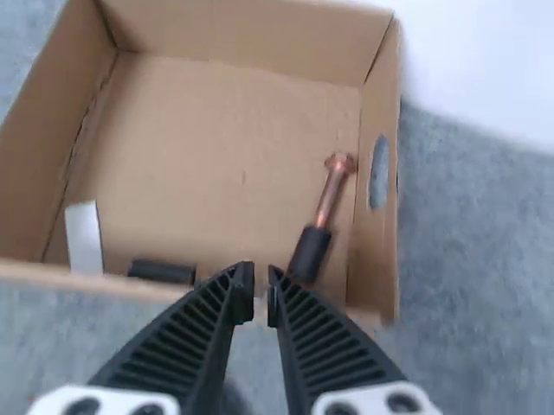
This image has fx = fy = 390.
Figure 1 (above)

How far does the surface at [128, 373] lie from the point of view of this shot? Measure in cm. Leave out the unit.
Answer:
8.0
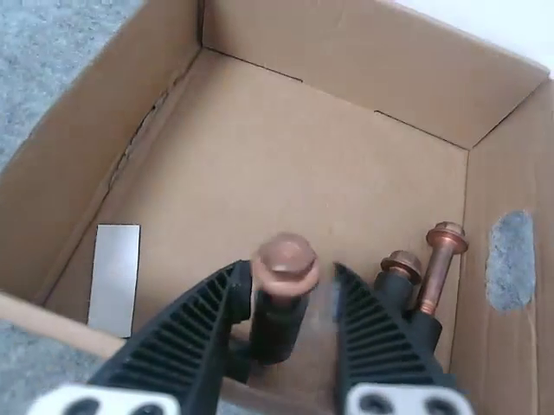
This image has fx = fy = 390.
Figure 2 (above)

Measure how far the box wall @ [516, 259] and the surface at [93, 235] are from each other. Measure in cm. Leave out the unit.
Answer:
19.2
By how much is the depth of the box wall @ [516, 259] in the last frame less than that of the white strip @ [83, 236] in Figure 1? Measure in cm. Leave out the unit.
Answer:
5.6
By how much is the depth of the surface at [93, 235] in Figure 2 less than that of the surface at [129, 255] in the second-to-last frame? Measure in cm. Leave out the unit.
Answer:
5.5
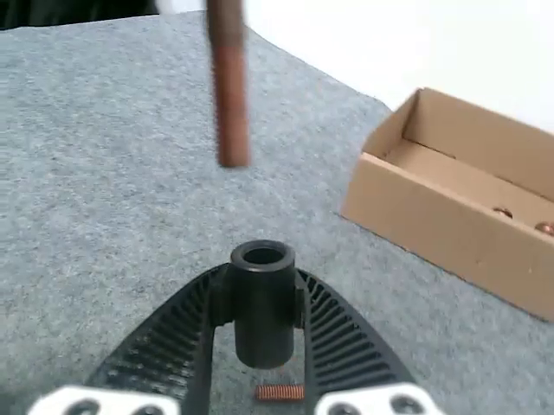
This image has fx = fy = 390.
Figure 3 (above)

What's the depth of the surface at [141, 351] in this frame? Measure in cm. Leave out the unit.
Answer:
8.7
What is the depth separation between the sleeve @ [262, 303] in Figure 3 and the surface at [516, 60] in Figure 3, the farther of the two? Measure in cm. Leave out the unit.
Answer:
29.3
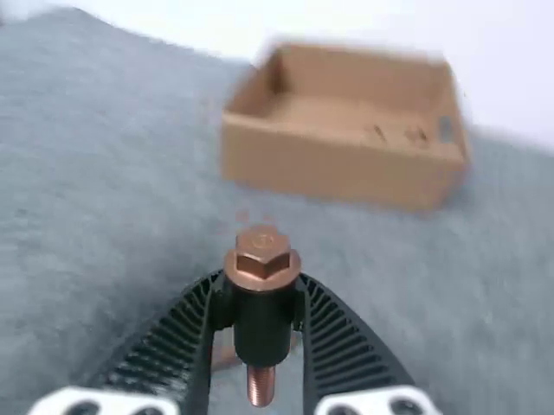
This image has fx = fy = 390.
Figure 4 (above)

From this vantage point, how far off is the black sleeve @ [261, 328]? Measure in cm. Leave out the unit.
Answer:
11.8
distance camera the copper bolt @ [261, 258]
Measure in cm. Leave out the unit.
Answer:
10.7
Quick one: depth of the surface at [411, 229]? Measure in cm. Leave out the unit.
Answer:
31.7
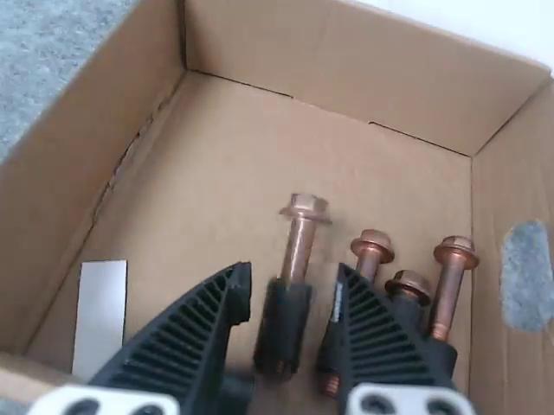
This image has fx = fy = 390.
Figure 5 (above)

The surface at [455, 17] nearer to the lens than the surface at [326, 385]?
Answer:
no
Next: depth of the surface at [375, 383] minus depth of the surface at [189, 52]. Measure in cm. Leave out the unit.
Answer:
-14.1
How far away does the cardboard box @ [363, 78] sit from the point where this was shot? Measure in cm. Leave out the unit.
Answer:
21.5
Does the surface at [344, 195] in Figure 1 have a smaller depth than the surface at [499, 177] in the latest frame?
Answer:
no
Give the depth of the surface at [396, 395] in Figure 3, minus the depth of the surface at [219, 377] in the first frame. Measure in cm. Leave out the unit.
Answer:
-2.1
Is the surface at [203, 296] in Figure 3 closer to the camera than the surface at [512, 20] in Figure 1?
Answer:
yes
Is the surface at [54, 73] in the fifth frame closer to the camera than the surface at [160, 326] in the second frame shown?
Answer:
no
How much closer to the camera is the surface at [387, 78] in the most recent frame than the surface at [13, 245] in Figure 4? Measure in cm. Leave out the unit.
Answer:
7.2
